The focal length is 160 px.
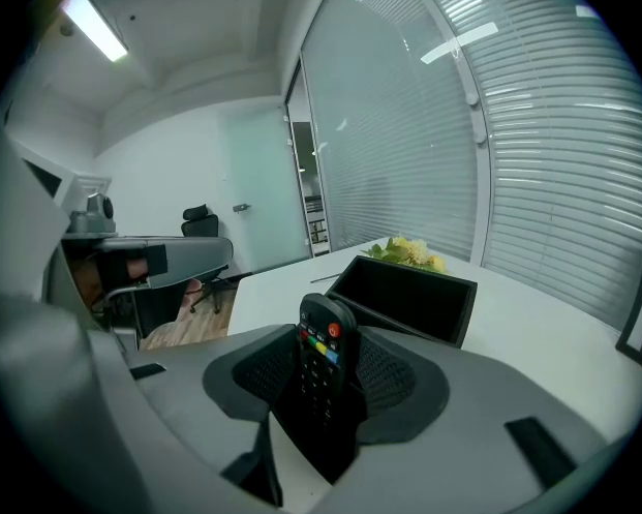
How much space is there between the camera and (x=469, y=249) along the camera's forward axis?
0.338 meters

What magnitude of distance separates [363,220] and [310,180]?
1508 mm

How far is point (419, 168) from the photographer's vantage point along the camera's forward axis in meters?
0.413

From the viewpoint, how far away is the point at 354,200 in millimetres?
844

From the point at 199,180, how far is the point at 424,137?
7.439 feet

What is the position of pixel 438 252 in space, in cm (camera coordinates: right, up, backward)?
(38.1, 1.1, -43.5)

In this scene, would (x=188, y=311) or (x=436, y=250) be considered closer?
(x=436, y=250)

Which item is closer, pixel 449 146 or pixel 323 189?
pixel 449 146

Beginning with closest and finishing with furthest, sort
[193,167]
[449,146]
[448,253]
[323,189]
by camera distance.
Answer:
[449,146] → [448,253] → [323,189] → [193,167]

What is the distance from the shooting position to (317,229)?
7.716 feet

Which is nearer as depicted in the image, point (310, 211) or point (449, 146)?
point (449, 146)

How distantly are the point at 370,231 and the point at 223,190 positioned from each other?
185.9cm

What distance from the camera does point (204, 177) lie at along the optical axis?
155.4 centimetres

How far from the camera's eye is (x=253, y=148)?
1.618 m

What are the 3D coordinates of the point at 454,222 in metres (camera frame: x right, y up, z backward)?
(0.388, 0.097, -0.366)

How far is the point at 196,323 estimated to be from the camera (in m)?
1.406

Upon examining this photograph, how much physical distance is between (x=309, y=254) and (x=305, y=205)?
2.406 ft

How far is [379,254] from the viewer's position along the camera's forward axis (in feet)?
1.124

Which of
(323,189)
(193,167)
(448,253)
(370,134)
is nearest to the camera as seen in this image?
(448,253)

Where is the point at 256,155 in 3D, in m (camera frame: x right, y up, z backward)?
(-0.805, 1.253, -1.663)

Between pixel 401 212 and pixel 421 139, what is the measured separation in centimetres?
27.2

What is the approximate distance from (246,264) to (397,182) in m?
2.096

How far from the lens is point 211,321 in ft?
4.703
